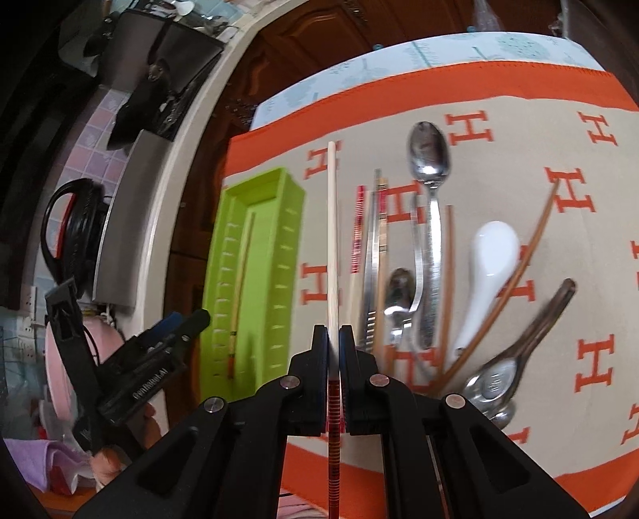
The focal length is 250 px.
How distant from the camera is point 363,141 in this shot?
0.25 m

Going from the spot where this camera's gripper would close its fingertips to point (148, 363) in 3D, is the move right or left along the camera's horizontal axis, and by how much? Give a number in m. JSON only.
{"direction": "left", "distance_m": 0.136}

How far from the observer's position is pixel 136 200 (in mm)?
339

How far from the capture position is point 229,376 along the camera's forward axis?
294mm

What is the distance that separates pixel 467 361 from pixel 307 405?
5.84 inches

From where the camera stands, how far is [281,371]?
241 millimetres

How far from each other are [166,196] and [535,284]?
1.698 ft

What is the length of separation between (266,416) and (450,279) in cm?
17.0

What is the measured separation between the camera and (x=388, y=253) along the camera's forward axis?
21.4 centimetres

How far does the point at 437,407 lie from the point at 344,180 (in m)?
0.24

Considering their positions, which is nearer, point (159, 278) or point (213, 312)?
point (213, 312)

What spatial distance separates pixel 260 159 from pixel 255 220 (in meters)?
0.11

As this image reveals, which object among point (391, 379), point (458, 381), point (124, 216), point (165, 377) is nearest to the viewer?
point (391, 379)

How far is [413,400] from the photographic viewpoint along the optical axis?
0.07 m

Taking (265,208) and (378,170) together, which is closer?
(378,170)

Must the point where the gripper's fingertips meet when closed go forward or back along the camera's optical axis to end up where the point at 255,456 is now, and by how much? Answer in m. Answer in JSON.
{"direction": "back", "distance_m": 0.082}

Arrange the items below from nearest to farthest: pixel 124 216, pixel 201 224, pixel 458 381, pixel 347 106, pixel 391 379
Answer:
pixel 391 379 → pixel 458 381 → pixel 347 106 → pixel 124 216 → pixel 201 224

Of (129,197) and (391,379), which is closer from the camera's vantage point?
(391,379)

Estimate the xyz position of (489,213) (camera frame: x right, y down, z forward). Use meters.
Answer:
(0.133, -0.051, 0.170)

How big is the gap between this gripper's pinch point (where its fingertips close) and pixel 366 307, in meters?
0.09

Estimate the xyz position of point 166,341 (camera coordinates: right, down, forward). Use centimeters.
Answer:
(-13.5, 5.5, 16.2)

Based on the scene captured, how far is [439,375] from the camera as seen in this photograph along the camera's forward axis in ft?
0.56

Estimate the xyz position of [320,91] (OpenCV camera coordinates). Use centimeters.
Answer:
(-1.7, -29.9, 31.8)

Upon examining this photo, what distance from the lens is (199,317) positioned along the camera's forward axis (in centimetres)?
20.1

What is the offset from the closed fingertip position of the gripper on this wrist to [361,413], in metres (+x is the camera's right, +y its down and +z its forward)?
(0.009, 0.008, -0.059)

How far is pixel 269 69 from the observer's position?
1.913ft

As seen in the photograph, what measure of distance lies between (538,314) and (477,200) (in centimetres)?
10.8
